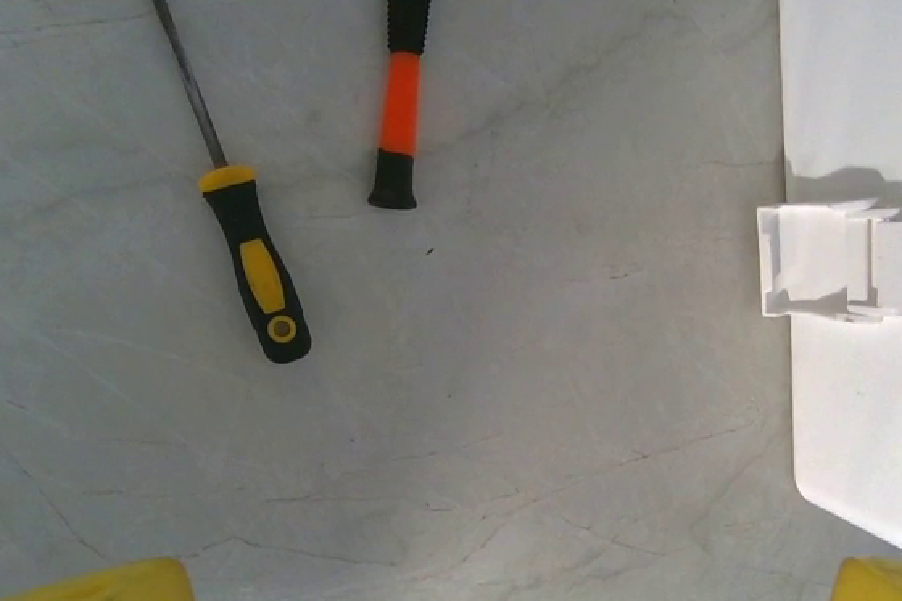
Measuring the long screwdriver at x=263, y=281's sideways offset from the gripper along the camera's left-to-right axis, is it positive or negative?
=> negative
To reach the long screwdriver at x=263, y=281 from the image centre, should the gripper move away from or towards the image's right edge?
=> away from
